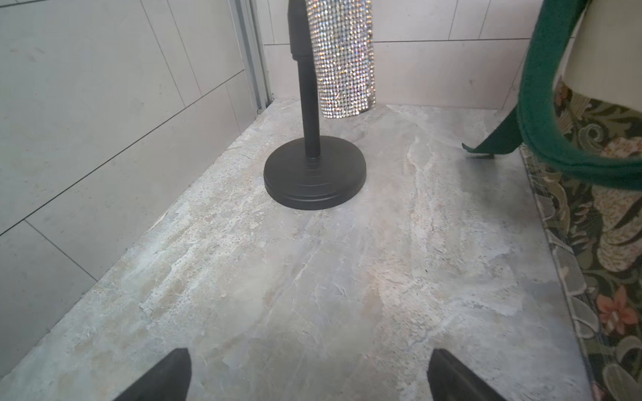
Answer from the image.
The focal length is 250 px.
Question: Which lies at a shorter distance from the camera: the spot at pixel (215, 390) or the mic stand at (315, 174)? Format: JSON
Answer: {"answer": "spot at pixel (215, 390)"}

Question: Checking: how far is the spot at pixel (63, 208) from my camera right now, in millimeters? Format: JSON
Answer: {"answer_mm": 218}

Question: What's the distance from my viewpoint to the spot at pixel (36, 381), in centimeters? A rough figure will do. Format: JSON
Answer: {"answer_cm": 15}

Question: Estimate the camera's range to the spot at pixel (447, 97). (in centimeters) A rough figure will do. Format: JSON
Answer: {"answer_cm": 40}

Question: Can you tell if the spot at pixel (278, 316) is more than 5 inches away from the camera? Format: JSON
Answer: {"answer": true}

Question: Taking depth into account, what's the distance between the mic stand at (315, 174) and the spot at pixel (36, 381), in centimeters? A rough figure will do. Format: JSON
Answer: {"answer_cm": 25}

